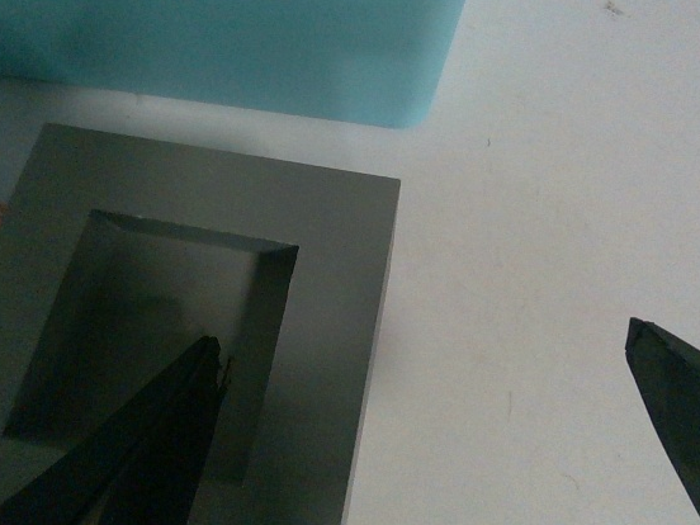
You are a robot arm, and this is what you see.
The side-to-side move that centers the gripper on the slot cube at (324,246) is 1.7 centimeters left.
By my estimate, the slot cube at (324,246) is 11.5 centimeters from the camera.
